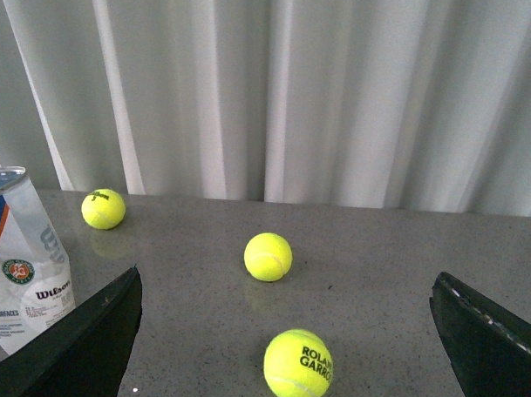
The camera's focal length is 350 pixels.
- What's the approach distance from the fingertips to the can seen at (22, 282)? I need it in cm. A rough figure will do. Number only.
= 15
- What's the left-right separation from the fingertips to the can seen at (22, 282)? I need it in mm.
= 208 left
